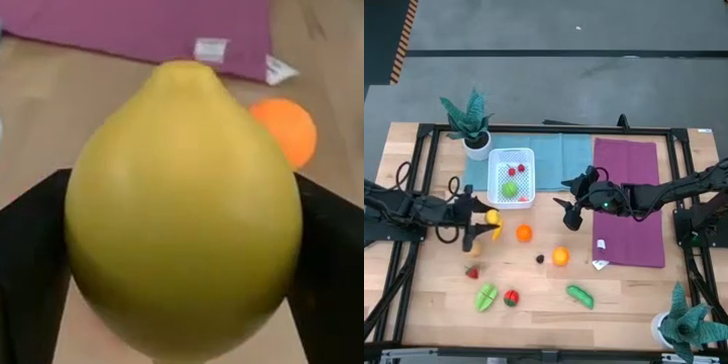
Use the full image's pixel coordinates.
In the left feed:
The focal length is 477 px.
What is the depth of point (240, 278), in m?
0.068
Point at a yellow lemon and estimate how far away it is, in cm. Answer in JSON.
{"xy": [182, 211], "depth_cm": 6.6}
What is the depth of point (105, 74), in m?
0.411
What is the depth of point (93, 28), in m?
0.462
